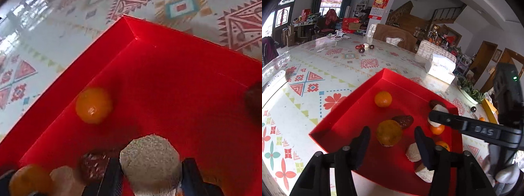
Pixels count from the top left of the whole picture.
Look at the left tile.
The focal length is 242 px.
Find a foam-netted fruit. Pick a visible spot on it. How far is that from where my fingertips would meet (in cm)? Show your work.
Where the fingertips would meet: at (150, 167), depth ≈ 12.9 cm
Foam-netted fruit: at (151, 170), depth ≈ 10.2 cm
Forward = object depth − fingertip depth = 10.2 − 12.9 = -2.7 cm
Right of the fingertips ≈ 0.0 cm
Down from the fingertips ≈ -0.6 cm
Straight-line distance = √(forward² + right² + down²) = √((-2.7)² + 0.0² + (-0.6)²) = 2.8 cm
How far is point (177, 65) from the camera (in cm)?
21.9
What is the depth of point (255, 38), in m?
0.21
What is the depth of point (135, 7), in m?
0.32
